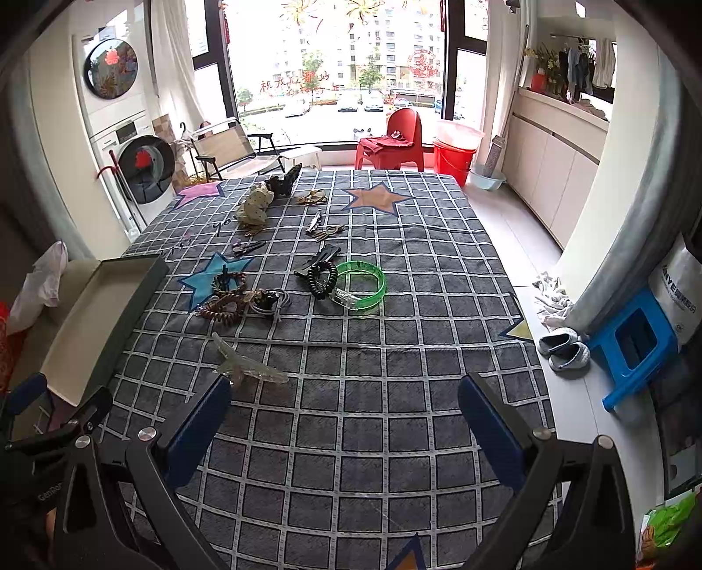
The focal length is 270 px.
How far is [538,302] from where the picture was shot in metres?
1.03

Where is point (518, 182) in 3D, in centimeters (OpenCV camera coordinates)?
(127.8, -86.3, 153.4)

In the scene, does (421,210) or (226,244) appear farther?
(421,210)

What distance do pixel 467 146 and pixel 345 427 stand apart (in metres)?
1.95

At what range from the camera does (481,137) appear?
148.7cm

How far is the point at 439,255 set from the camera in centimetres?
38.6

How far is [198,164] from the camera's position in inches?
71.60

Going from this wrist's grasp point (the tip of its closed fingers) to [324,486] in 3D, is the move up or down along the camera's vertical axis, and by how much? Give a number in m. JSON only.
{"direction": "down", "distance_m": 0.127}

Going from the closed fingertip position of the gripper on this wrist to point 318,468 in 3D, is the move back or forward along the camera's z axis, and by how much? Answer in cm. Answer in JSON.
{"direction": "forward", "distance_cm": 7.8}

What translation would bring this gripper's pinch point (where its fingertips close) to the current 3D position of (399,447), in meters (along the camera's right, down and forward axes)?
(0.050, 0.098, 0.088)

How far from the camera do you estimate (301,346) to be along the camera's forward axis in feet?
0.97

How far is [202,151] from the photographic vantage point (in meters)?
1.40

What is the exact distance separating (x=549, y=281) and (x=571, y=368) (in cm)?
47.9

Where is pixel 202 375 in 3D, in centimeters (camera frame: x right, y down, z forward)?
(-16.2, 8.7, 27.3)

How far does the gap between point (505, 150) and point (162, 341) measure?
232.9cm

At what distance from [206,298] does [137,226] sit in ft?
4.10

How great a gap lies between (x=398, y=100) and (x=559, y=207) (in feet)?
4.62

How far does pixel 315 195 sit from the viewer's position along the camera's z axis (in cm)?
53.4

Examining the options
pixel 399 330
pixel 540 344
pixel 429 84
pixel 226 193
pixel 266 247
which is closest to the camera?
pixel 399 330

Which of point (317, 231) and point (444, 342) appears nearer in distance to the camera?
point (444, 342)

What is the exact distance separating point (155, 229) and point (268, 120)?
183.6cm

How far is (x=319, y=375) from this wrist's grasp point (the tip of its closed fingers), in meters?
0.15

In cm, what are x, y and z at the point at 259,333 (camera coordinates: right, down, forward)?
(-9.9, 4.0, 30.8)

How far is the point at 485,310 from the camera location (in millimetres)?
316

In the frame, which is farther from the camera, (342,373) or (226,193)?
(226,193)

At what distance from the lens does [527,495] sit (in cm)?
4.0

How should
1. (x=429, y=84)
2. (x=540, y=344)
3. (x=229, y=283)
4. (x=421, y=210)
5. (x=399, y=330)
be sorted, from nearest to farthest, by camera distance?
(x=399, y=330), (x=229, y=283), (x=421, y=210), (x=540, y=344), (x=429, y=84)
